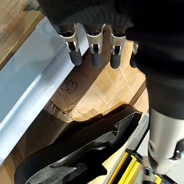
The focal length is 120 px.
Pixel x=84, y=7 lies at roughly 6.6 cm from the camera.
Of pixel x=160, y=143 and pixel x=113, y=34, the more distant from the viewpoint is pixel x=113, y=34.
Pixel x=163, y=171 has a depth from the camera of 11.9 cm.
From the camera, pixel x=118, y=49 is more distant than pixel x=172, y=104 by 8.0 cm.
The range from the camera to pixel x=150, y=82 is 6.7 cm.
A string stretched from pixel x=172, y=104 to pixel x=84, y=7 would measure 6.7 cm.
